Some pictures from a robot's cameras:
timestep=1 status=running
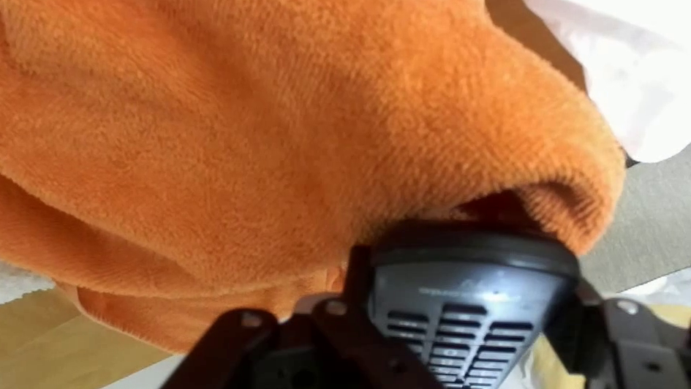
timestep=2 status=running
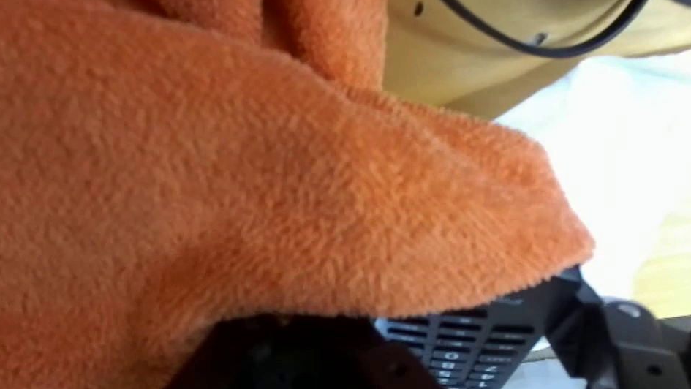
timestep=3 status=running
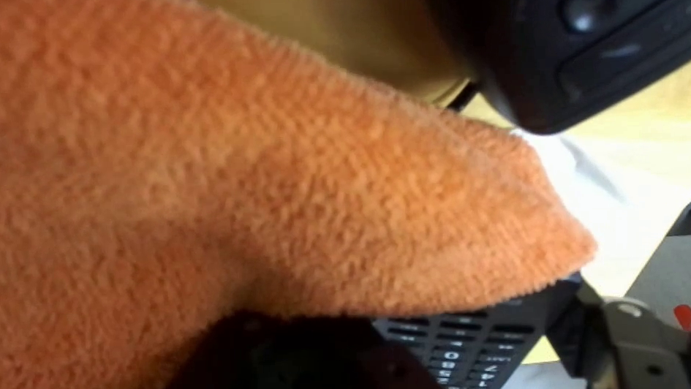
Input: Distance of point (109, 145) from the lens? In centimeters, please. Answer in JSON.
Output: {"answer_cm": 8.6}
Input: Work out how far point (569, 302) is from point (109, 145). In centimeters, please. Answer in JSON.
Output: {"answer_cm": 12.0}
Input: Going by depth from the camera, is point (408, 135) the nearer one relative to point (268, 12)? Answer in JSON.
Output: {"answer": true}
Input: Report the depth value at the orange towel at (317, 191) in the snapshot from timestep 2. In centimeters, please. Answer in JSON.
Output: {"answer_cm": 11.2}
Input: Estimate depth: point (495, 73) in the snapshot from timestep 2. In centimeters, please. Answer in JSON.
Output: {"answer_cm": 18.8}
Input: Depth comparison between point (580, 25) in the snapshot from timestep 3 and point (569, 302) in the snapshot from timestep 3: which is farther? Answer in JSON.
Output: {"answer": "point (569, 302) in the snapshot from timestep 3"}
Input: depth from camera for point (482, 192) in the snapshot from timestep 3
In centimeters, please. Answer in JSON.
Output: {"answer_cm": 10.5}
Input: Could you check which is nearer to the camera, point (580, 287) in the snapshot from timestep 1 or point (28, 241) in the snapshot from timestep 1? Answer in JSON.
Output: {"answer": "point (580, 287) in the snapshot from timestep 1"}
